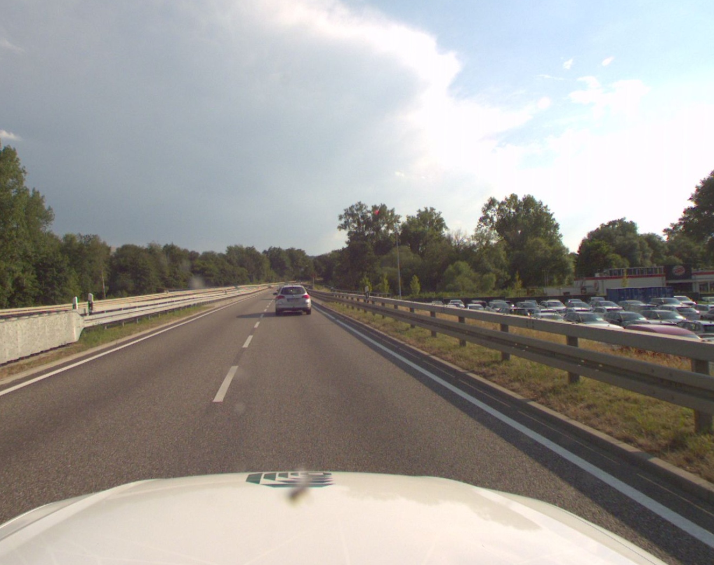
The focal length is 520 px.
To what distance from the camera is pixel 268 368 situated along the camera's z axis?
974 centimetres

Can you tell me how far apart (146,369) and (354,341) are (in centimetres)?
652

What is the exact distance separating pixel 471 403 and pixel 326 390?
77.9 inches

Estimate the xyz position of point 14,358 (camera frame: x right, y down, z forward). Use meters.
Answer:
(-6.58, 1.44, 9.18)

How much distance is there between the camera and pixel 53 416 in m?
5.82

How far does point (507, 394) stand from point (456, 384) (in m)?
1.21

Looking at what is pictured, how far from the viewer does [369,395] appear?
7.33 meters

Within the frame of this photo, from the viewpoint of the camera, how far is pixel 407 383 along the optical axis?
8.25 meters

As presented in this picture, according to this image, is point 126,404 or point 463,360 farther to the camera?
point 463,360

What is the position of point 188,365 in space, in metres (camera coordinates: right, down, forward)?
(-3.37, 1.63, 9.99)

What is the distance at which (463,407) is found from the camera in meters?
6.83

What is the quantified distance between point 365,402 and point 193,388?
2695 millimetres

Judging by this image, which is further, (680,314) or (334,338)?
(680,314)

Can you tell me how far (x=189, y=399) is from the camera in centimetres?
695

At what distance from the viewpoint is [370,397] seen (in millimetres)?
7258

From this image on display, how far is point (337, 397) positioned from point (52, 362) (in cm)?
671

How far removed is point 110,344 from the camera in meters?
13.2

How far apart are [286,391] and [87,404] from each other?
2.73 meters

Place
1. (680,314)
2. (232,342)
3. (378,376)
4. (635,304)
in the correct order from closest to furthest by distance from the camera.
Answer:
(378,376), (232,342), (680,314), (635,304)

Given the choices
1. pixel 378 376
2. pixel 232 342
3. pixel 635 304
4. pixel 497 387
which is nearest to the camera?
pixel 497 387

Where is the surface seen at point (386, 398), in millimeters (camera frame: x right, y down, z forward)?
(345, 1526, 7153)

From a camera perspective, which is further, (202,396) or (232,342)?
(232,342)

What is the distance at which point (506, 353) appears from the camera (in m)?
8.20
